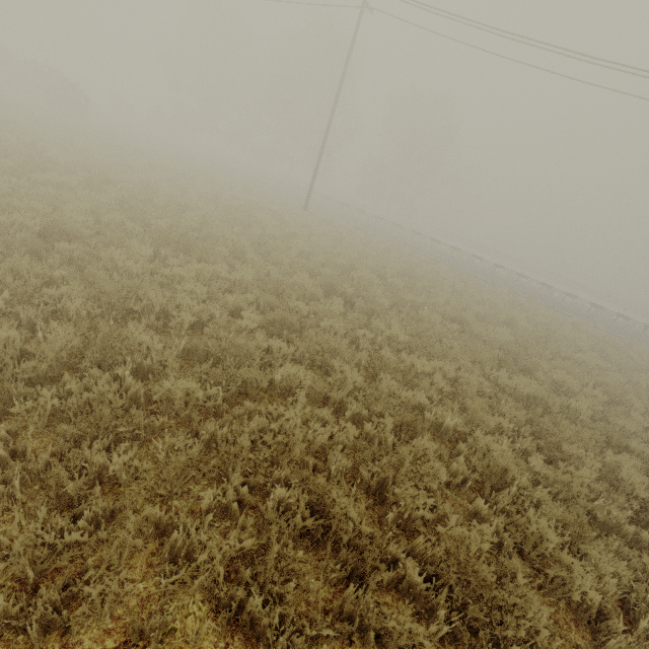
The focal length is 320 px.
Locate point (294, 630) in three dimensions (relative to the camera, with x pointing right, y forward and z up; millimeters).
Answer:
(-227, 2467, -2324)

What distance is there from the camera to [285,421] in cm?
406

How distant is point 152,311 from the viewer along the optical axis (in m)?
5.56

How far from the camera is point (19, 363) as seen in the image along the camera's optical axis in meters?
3.94

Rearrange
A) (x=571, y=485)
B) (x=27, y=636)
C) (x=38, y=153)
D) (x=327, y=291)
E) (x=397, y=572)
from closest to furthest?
(x=27, y=636) < (x=397, y=572) < (x=571, y=485) < (x=327, y=291) < (x=38, y=153)

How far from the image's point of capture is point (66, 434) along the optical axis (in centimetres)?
329

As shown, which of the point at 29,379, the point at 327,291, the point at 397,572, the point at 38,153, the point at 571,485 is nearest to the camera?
the point at 397,572

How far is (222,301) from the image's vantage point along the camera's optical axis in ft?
22.2

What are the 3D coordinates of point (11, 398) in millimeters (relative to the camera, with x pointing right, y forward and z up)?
(-3355, 3480, -789)

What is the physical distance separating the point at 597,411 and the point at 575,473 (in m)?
4.66

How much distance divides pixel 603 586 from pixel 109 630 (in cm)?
505

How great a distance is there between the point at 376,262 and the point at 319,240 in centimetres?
302

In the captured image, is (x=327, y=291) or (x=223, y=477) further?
(x=327, y=291)

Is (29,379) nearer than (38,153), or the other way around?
(29,379)

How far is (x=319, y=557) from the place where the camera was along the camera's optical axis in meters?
3.24

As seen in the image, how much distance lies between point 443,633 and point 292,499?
65.6 inches

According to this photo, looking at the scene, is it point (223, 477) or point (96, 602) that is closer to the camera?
point (96, 602)

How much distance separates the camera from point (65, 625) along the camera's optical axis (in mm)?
2250

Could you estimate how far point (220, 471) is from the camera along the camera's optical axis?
371 cm

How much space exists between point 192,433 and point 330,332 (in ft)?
12.4
